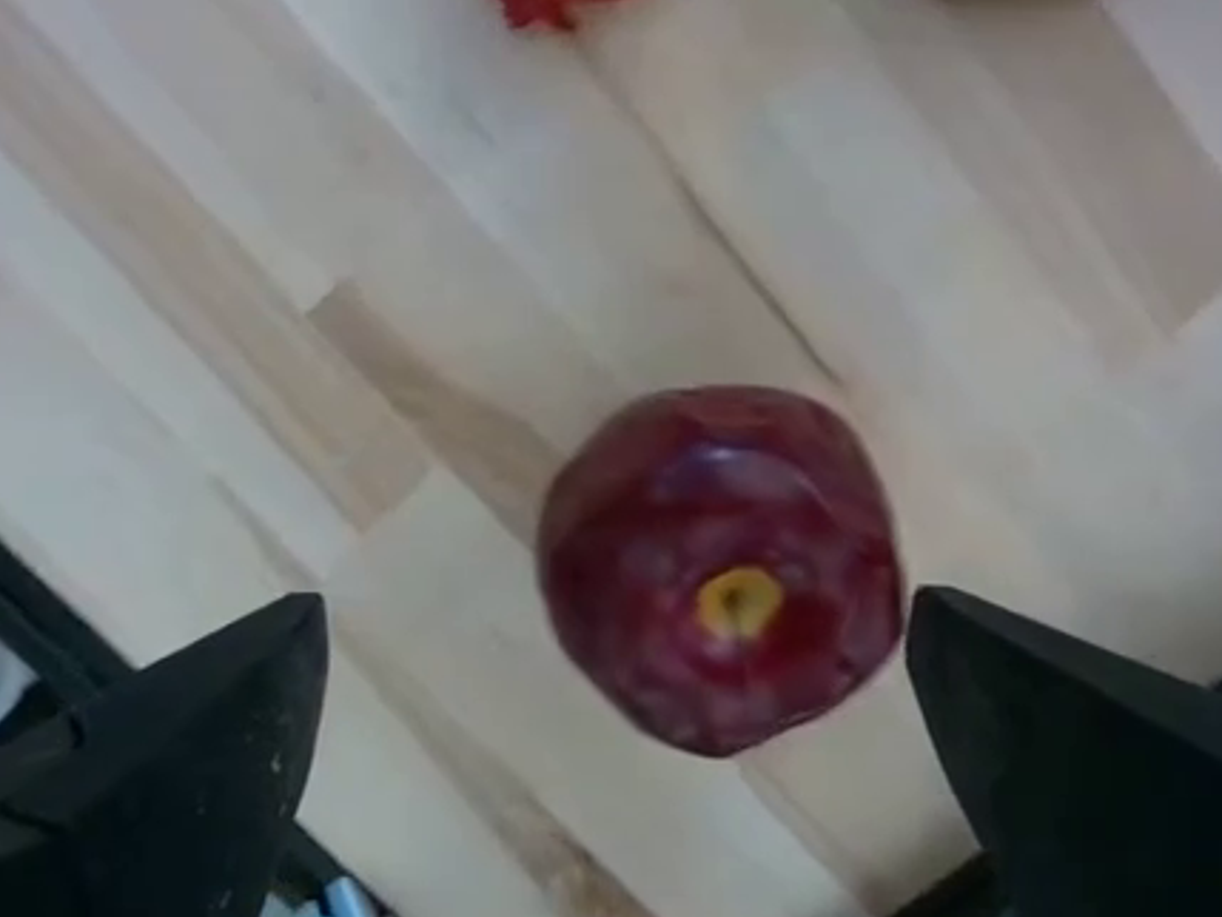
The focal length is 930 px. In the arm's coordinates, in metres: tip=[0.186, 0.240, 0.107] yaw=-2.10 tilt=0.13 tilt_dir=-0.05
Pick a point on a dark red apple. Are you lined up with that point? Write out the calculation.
Dark red apple: at (722, 568)
Spot straight below the gripper: (633, 528)
Error right in the image ≈ 0.014 m
Error up in the image ≈ -0.006 m
Image right, in the arm's axes = (cos(yaw), sin(yaw)) = (cos(-2.10), sin(-2.10)) = (-0.505, -0.863)
Image up, in the arm's axes = (-sin(yaw), cos(yaw)) = (0.863, -0.505)
Move = error right * image right + error up * image up = 0.014 * (-0.505, -0.863) + (-0.006) * (0.863, -0.505) = (-0.012, -0.009) m
Goal = tip + move = (0.186, 0.240) + (-0.012, -0.009) = (0.174, 0.231) m
Distance to move = sqrt((-0.012)^2 + (-0.009)^2) = 0.015 m
Lined up (within 0.02 m)? 0.015 < 0.02, so yes
